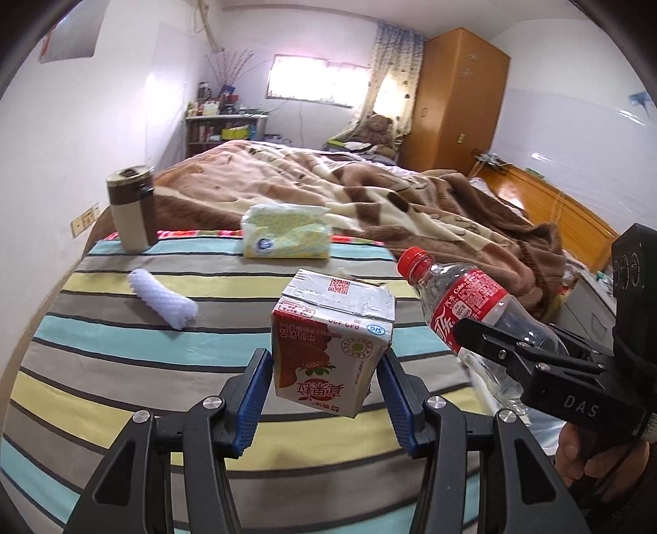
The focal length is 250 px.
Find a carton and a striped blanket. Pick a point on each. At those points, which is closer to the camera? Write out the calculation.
Carton: pixel (331, 327), depth ≈ 9.6 cm
Striped blanket: pixel (329, 479), depth ≈ 16.1 cm
Comparison: 9.6 < 16.1
Closer: carton
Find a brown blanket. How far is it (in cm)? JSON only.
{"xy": [432, 210], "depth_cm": 89.6}
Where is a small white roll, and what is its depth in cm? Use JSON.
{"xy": [174, 308], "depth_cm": 23.6}
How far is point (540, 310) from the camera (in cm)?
61.4
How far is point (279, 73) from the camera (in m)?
1.830
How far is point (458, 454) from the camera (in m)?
0.051
